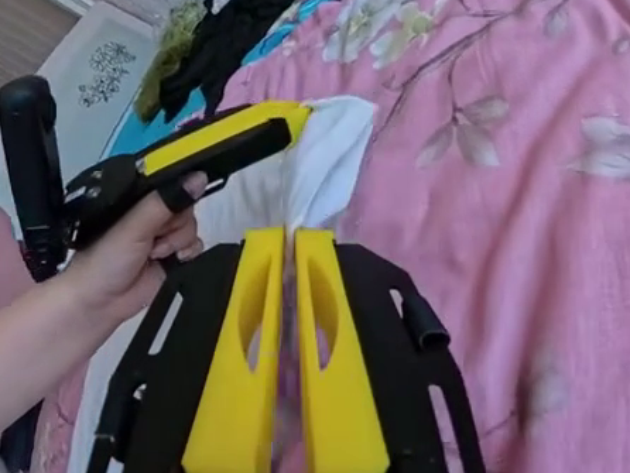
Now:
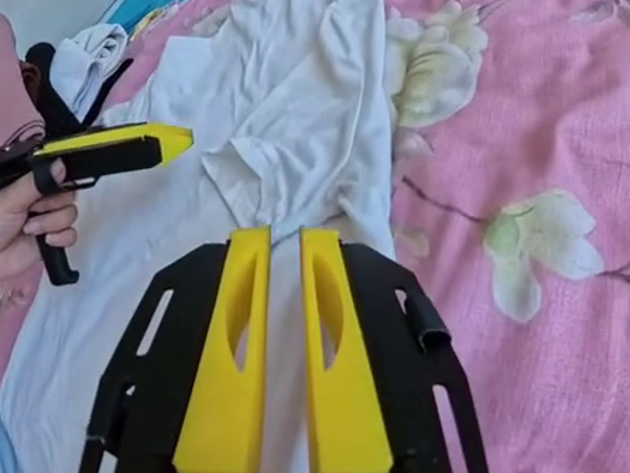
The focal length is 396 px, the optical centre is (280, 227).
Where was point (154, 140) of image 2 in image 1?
moved
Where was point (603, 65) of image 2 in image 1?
[437, 221]
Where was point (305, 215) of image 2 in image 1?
hidden
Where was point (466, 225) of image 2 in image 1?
hidden
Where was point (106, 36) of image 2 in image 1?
hidden
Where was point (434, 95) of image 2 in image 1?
hidden
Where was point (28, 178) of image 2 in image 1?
moved
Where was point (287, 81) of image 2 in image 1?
hidden
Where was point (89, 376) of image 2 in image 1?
out of view
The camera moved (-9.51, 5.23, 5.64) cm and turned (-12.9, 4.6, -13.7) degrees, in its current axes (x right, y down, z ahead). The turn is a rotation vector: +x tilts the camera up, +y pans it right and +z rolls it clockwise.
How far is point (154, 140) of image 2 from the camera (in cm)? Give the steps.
Match in image 1: it moved, so can't triangulate
Estimated depth ≈ 24.6 cm
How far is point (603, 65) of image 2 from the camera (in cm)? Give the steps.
Match in image 1: (437, 221)
Lens distortion: too large to triangulate
Estimated depth ≈ 15.5 cm
